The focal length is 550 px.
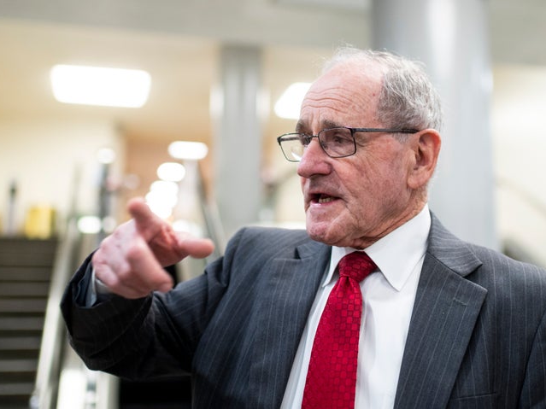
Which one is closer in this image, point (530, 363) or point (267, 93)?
point (530, 363)

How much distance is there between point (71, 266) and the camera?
260 inches

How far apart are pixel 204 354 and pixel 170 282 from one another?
0.61 meters

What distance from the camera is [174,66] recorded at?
961 centimetres

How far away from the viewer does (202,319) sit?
5.76ft

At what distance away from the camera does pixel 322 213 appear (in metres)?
1.60

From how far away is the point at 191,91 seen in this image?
1128 cm

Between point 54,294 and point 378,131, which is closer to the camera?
point 378,131

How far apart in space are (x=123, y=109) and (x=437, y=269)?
1217 centimetres

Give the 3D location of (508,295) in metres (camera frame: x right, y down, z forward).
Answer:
(0.65, 0.25, 1.51)

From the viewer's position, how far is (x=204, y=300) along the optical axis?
178 centimetres

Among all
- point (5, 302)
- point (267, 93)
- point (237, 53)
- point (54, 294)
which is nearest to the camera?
point (54, 294)

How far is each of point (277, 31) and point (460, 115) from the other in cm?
499

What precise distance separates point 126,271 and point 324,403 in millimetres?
643

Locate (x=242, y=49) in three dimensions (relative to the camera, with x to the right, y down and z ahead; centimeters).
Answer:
(-46, -234, 835)

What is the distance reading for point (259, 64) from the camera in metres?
8.43

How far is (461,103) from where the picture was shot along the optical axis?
3.68 meters

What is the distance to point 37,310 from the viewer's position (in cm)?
657

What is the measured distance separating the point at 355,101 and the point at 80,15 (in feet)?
22.7

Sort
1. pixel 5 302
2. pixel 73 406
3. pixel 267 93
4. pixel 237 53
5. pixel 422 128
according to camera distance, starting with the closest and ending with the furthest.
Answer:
1. pixel 422 128
2. pixel 73 406
3. pixel 5 302
4. pixel 237 53
5. pixel 267 93

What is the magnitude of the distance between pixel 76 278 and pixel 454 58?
3.11 metres

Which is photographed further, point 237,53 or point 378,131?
point 237,53

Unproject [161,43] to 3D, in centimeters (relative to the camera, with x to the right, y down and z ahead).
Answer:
(-170, -247, 850)
